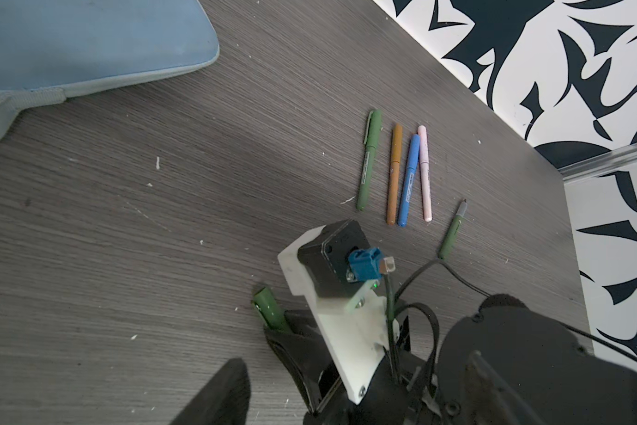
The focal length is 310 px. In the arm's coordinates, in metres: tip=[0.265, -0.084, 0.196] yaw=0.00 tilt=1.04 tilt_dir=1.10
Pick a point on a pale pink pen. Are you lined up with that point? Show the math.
Pale pink pen: pixel (424, 173)
Where the gripper would land if it went straight down: (198, 357)
Error right in the image: about 0.268 m
Error up in the image: about 0.221 m
Image right, in the arm's axes = (cos(yaw), sin(yaw)) = (cos(0.00), sin(0.00)) = (1.000, 0.000)
Image up, in the arm's axes = (-sin(yaw), cos(yaw)) = (0.000, 1.000)
Move = error right * image right + error up * image up = 0.268 * (1.000, 0.000) + 0.221 * (0.000, 1.000) = (0.268, 0.221) m
New position = tip + move = (0.265, -0.084) + (0.268, 0.221) = (0.533, 0.137) m
Length of the move = sqrt(0.268^2 + 0.221^2) = 0.347 m
Lined up (within 0.02 m)? 0.347 >= 0.02, so no
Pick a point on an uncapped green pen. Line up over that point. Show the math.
Uncapped green pen: pixel (452, 230)
Where the gripper would land if it went straight down: (198, 357)
Error right in the image: about 0.324 m
Error up in the image: about 0.152 m
Image right, in the arm's axes = (cos(yaw), sin(yaw)) = (cos(0.00), sin(0.00)) = (1.000, 0.000)
Image up, in the arm's axes = (-sin(yaw), cos(yaw)) = (0.000, 1.000)
Move = error right * image right + error up * image up = 0.324 * (1.000, 0.000) + 0.152 * (0.000, 1.000) = (0.324, 0.152) m
New position = tip + move = (0.265, -0.084) + (0.324, 0.152) = (0.589, 0.068) m
Length of the move = sqrt(0.324^2 + 0.152^2) = 0.358 m
Lined up before the move (within 0.02 m)? 0.358 >= 0.02, so no
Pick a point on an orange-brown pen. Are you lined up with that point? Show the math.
Orange-brown pen: pixel (394, 175)
Where the gripper would land if it went straight down: (198, 357)
Error right in the image: about 0.205 m
Error up in the image: about 0.199 m
Image right, in the arm's axes = (cos(yaw), sin(yaw)) = (cos(0.00), sin(0.00)) = (1.000, 0.000)
Image up, in the arm's axes = (-sin(yaw), cos(yaw)) = (0.000, 1.000)
Move = error right * image right + error up * image up = 0.205 * (1.000, 0.000) + 0.199 * (0.000, 1.000) = (0.205, 0.199) m
New position = tip + move = (0.265, -0.084) + (0.205, 0.199) = (0.470, 0.115) m
Length of the move = sqrt(0.205^2 + 0.199^2) = 0.286 m
Lined up (within 0.02 m)? 0.286 >= 0.02, so no
